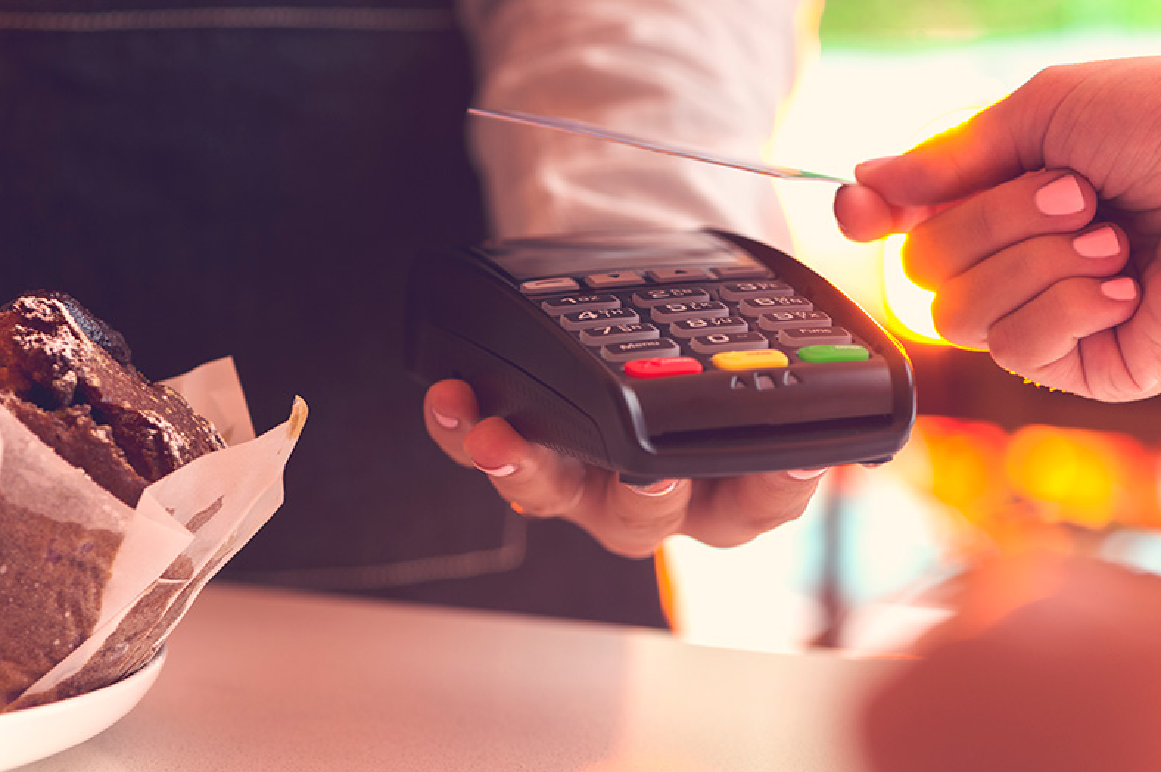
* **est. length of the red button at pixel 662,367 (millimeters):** 14
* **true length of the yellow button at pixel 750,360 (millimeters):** 14
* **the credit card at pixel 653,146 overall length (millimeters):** 82
